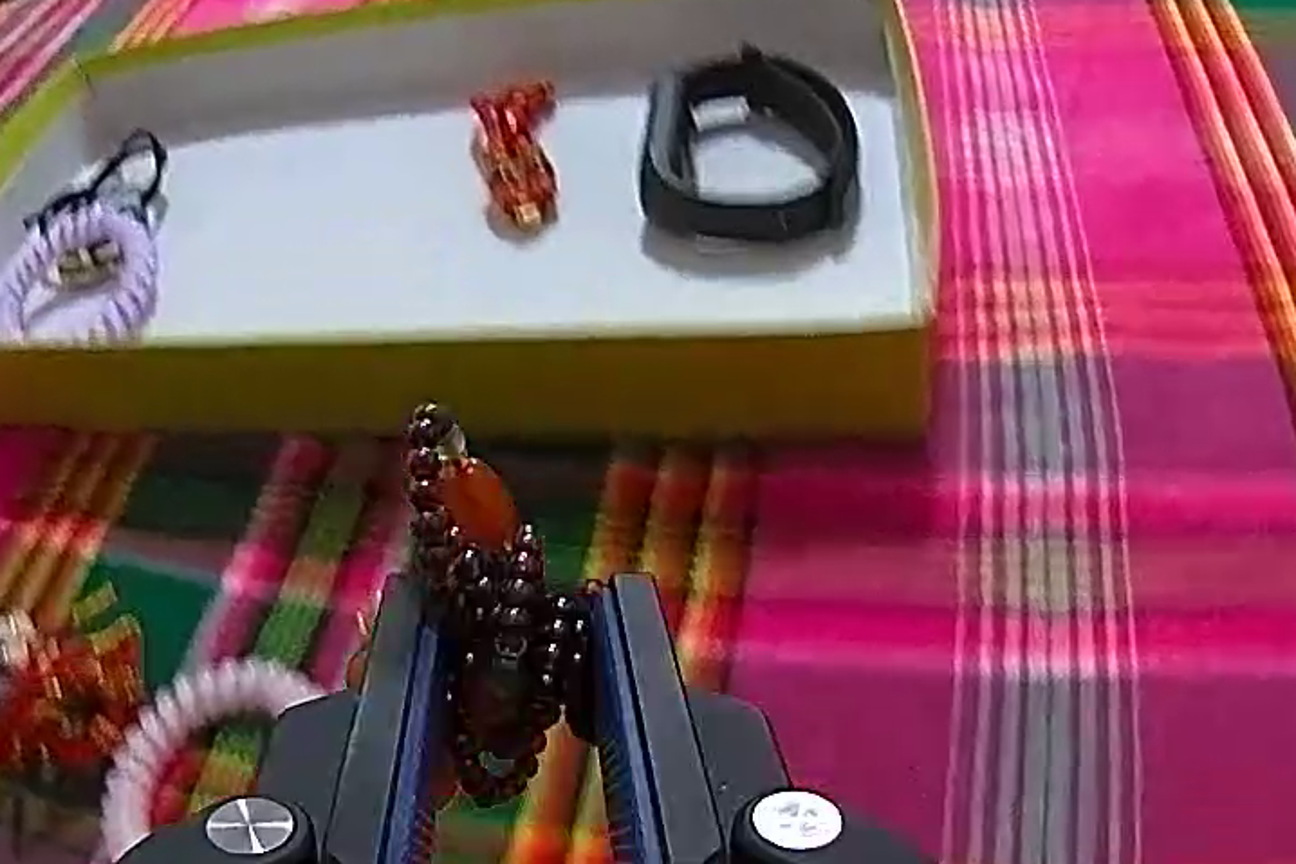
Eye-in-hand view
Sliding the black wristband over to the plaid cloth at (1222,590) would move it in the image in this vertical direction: down.
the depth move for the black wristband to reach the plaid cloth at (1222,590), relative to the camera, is closer
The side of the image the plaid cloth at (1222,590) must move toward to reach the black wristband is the left.
